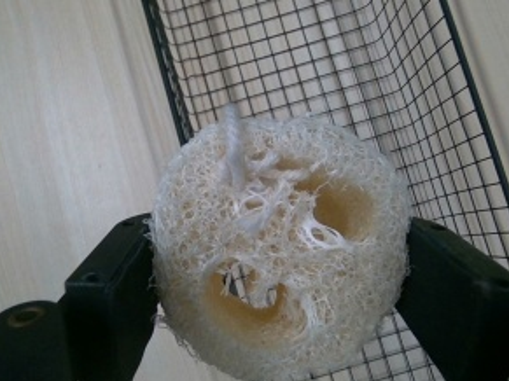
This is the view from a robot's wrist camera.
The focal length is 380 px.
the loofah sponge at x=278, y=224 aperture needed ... 51 millimetres
